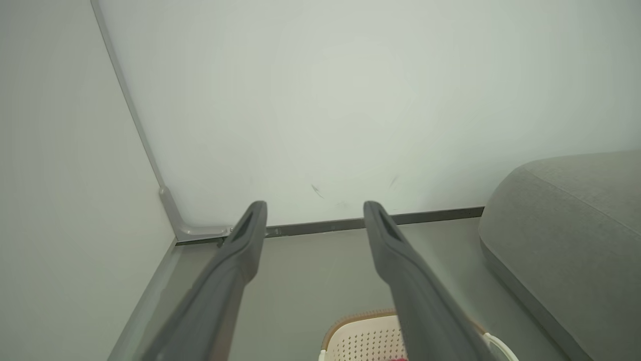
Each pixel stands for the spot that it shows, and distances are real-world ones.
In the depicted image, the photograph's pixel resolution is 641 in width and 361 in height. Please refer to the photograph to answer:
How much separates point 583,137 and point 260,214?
4.091 feet

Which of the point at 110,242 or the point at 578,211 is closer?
the point at 578,211

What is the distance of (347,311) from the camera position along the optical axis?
653 millimetres

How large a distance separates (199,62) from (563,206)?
0.937 metres

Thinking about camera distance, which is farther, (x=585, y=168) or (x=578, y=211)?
(x=585, y=168)

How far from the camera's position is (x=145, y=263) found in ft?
2.194

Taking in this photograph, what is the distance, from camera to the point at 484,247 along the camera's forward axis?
0.706 meters

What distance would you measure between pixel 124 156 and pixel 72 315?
15.57 inches

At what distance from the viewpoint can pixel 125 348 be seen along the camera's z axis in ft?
1.818

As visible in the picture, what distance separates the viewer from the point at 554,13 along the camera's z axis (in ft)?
2.089

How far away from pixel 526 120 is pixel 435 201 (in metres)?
0.398

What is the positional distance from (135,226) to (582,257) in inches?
40.19

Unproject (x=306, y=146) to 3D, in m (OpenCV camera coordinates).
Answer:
(-0.047, -0.143, 0.791)

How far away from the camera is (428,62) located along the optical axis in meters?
0.693

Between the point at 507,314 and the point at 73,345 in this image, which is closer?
the point at 73,345

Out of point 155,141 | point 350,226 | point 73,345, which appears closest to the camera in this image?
point 73,345

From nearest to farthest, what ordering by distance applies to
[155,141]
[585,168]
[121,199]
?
[585,168]
[121,199]
[155,141]

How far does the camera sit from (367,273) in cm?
76.3

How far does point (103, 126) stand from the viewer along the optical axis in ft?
1.902

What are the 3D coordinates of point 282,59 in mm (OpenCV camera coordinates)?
(-106, -364, 671)

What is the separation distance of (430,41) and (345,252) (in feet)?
2.266

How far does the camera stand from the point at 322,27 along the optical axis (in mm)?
640

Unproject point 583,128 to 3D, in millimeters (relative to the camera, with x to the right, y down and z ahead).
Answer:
(941, -223, 818)
